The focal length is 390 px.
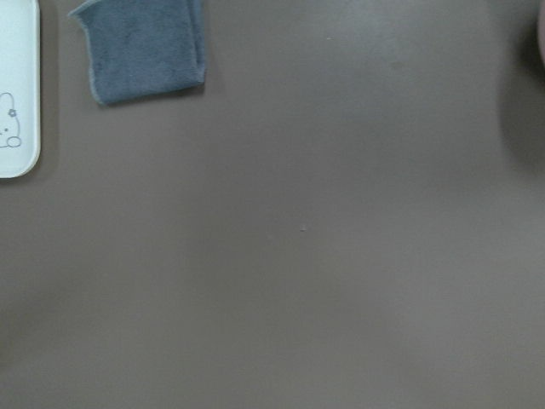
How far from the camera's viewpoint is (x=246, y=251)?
41.0 cm

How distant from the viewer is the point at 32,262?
44.4cm

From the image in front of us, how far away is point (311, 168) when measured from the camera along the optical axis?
403 millimetres

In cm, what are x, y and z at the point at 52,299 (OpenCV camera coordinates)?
(-24.7, 10.7, 43.9)

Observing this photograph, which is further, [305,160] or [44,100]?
[44,100]

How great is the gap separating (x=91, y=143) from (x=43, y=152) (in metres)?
0.059

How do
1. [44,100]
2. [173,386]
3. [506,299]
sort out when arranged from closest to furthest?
1. [506,299]
2. [173,386]
3. [44,100]

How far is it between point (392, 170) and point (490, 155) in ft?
0.307

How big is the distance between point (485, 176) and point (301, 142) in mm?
182

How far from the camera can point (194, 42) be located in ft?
1.371

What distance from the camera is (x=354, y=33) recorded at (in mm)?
400

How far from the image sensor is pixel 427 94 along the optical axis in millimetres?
389

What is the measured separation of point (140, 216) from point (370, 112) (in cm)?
26.5

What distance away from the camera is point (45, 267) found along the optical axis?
441 mm

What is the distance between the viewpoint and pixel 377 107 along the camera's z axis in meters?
0.396

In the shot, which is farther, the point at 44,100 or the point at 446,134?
the point at 44,100

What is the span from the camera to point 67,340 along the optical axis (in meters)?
0.435

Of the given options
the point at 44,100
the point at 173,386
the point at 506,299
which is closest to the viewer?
the point at 506,299

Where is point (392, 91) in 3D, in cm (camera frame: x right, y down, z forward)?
(11.9, -11.2, 39.4)

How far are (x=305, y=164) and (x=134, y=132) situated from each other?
0.191 m

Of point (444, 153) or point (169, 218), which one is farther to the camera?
point (169, 218)

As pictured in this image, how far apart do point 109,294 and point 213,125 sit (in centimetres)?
21.6

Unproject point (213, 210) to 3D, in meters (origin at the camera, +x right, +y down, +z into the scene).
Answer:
(-0.064, 0.008, 0.416)
